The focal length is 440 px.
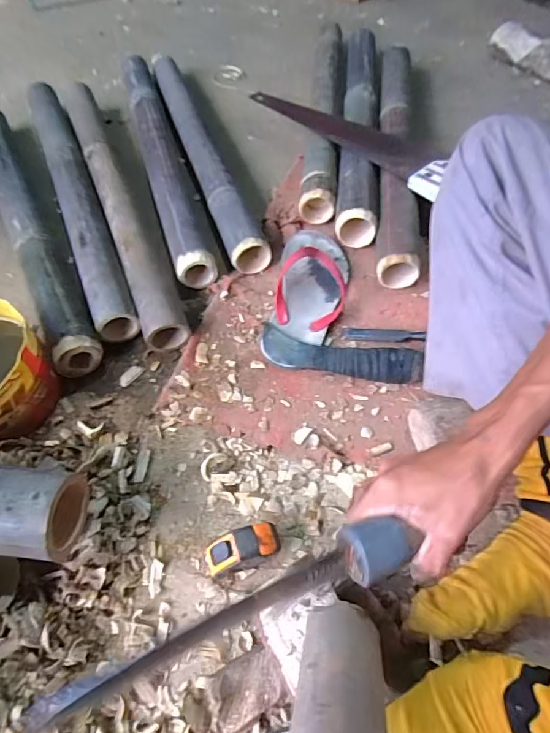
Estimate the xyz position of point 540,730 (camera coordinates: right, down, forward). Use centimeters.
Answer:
(14.9, 20.4, 24.7)

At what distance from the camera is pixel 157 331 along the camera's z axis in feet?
1.810

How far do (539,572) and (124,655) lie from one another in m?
0.376

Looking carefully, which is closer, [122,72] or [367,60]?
[367,60]

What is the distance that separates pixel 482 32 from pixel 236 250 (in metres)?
0.874

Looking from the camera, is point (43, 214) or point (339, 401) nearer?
point (339, 401)

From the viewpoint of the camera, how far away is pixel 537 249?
0.390 m

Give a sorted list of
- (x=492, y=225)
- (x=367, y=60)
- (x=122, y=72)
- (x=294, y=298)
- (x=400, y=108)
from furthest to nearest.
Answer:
(x=122, y=72) → (x=367, y=60) → (x=400, y=108) → (x=294, y=298) → (x=492, y=225)

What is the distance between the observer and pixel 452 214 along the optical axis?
428 mm

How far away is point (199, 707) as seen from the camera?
1.268 feet

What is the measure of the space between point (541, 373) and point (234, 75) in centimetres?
96.0

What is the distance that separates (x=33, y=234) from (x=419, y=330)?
21.89 inches

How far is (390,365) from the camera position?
532mm

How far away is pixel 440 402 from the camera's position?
0.469 m

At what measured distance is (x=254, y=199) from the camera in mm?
707

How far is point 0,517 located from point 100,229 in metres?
0.428

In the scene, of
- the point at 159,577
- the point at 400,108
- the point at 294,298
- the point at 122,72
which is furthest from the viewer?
the point at 122,72

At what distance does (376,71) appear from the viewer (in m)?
0.860

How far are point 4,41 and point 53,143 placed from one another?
62.3 centimetres

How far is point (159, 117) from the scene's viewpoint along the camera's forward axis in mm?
803

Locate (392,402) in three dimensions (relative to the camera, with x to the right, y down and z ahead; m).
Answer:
(0.143, 0.044, 0.537)

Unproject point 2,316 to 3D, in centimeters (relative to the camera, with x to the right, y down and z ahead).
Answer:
(-33.0, -6.0, 54.2)

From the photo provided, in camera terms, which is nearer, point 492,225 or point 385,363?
point 492,225
